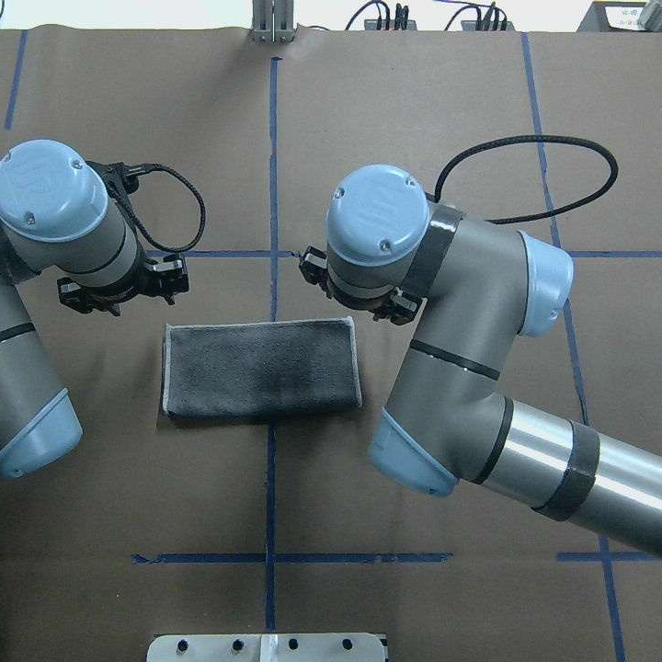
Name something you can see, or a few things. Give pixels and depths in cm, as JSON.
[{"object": "aluminium frame post", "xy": [272, 20], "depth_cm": 99.0}, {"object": "silver metal cylinder", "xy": [657, 16], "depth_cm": 108.2}, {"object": "black flat box", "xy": [600, 17], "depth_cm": 111.3}]
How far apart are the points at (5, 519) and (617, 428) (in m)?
0.762
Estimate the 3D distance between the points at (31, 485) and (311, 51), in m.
0.762
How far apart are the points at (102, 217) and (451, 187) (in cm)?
58.5
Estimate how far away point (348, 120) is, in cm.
97.9
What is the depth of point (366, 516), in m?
0.772
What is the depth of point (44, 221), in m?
0.472
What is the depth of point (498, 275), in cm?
48.7
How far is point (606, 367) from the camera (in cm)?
84.0
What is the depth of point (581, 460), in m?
0.480
